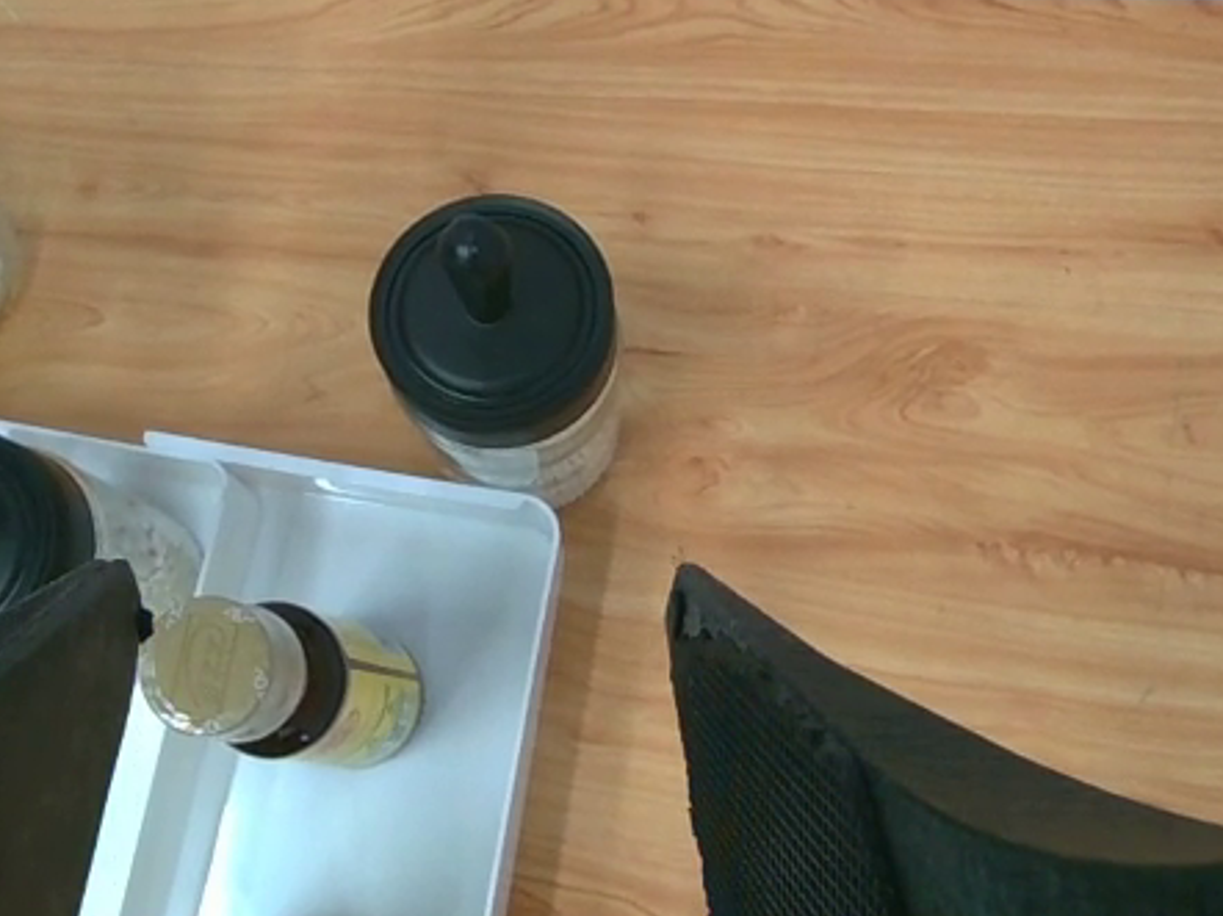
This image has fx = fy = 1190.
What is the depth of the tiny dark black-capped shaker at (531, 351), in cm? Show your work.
Actual size ≈ 5.9 cm
Edges: (377, 351), (615, 351)
Size in pixels = 615 - 377 = 238 px
Distance = focal length · actual size / size in pixels = 1190 · 5.9 / 238 = 29.5 cm
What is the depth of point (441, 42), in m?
0.444
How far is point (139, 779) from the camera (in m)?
0.382
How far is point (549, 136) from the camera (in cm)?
42.7
